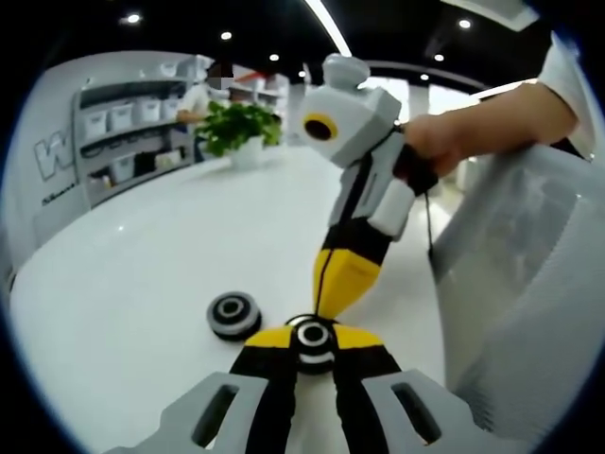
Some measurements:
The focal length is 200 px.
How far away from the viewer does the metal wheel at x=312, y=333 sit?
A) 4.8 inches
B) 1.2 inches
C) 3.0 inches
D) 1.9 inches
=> A) 4.8 inches
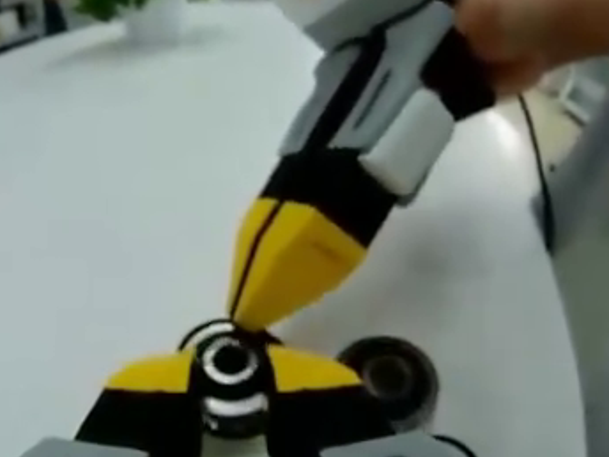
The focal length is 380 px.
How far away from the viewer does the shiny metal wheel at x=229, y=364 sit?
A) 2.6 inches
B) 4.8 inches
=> B) 4.8 inches
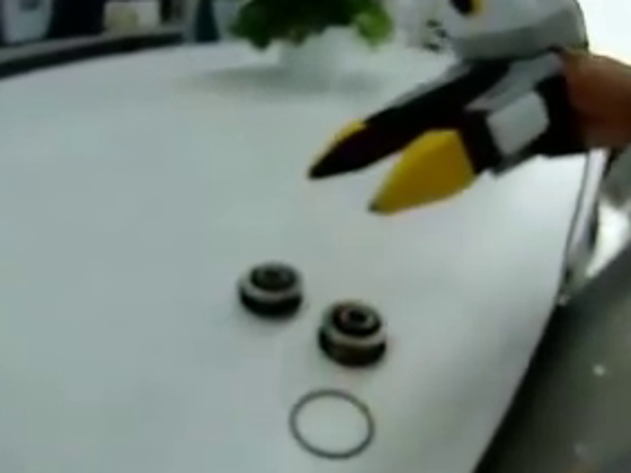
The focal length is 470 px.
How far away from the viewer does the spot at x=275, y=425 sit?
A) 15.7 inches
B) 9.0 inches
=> B) 9.0 inches
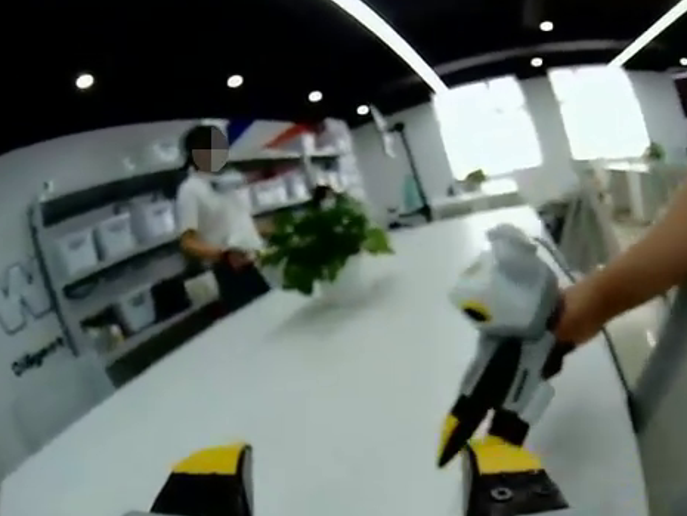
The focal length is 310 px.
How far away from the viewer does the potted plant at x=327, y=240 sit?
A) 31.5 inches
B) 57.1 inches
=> A) 31.5 inches
